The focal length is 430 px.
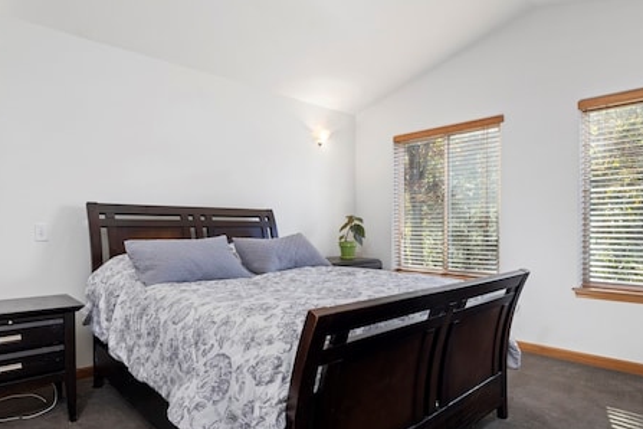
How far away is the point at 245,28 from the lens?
3.37 m

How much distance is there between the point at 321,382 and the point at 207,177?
111 inches

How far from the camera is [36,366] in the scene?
94.2 inches

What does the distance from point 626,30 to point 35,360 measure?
4.63m

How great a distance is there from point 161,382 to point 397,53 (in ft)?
11.4

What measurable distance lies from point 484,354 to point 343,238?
2.80 meters

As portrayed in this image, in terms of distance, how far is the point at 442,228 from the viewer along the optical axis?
4.51 meters

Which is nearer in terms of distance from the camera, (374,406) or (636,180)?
(374,406)

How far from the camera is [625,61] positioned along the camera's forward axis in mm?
3281

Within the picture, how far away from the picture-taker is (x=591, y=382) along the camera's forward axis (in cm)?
300

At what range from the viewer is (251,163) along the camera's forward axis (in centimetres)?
419

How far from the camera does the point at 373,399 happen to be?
1605 mm

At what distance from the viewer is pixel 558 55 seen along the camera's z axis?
361 centimetres

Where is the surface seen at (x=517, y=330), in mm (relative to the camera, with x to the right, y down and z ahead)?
(1790, 1060, 3841)

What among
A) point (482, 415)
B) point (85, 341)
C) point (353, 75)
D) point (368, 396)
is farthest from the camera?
point (353, 75)

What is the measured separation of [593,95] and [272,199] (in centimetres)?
298

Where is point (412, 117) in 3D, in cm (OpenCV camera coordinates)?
(100, -107, 470)

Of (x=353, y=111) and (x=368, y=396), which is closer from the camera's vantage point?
(x=368, y=396)

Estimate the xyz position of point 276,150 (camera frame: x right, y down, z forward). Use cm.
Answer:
(-46, -66, 441)

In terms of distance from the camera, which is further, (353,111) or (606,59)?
(353,111)

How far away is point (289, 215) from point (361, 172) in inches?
47.2

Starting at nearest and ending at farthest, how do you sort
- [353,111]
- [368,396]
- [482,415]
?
[368,396] < [482,415] < [353,111]

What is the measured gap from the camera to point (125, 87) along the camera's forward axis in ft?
11.0
